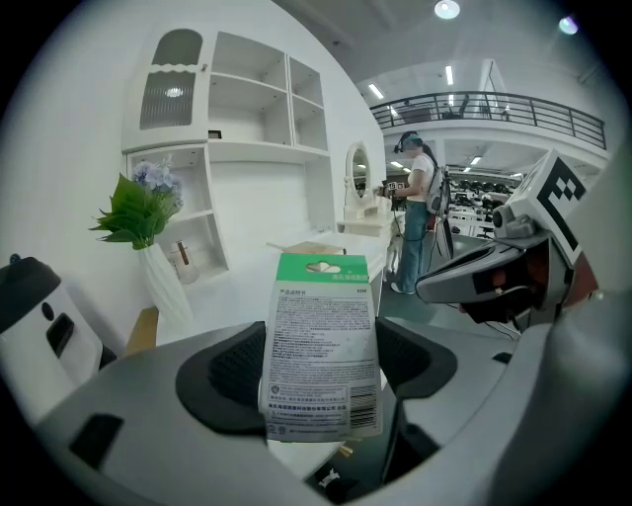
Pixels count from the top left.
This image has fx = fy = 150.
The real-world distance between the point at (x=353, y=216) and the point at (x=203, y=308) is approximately 1.40 m.
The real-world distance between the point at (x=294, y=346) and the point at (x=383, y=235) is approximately 1.37 m.
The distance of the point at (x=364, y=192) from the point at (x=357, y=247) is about 1.43 m.
